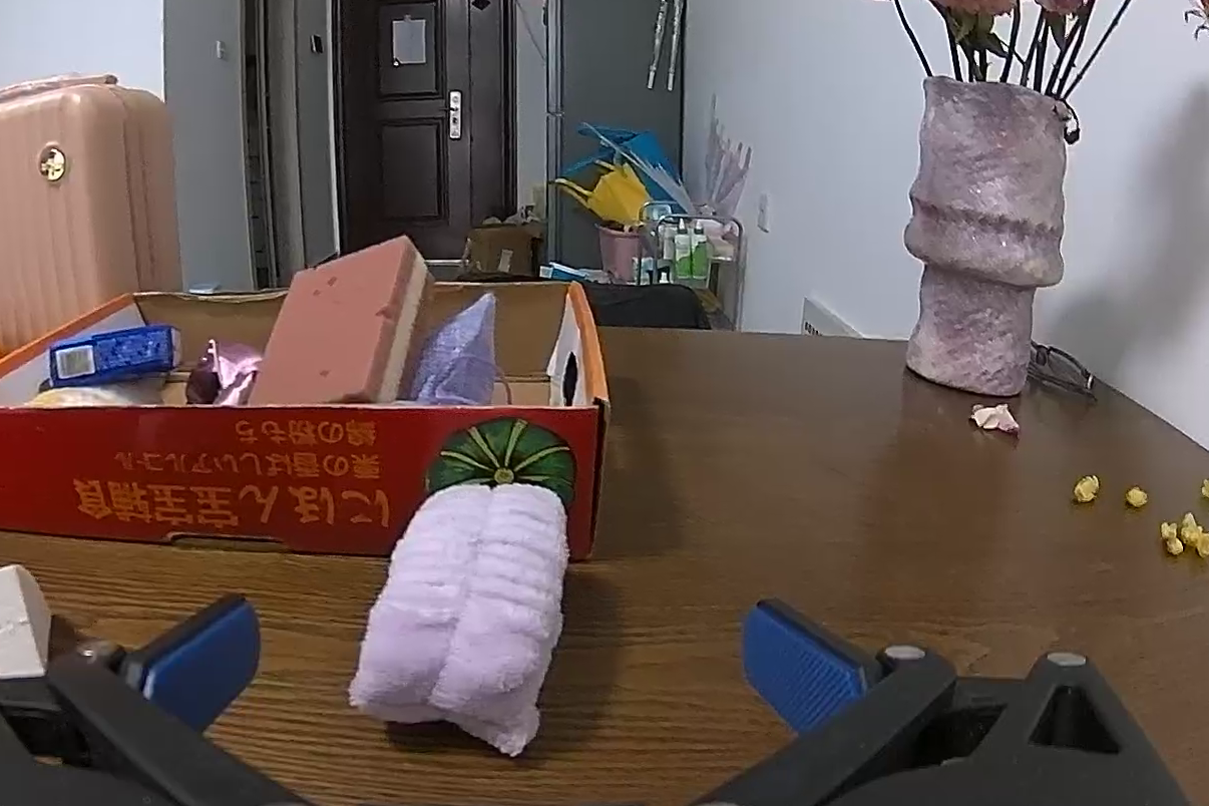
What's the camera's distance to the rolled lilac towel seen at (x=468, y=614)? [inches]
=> Roughly 8.1 in from the viewpoint.
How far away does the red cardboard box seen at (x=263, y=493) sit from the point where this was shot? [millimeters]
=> Estimated at 296 mm.
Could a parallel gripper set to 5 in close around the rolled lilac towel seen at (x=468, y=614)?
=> Yes
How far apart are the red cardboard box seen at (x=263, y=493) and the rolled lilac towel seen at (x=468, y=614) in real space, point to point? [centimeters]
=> About 12.9 cm apart.
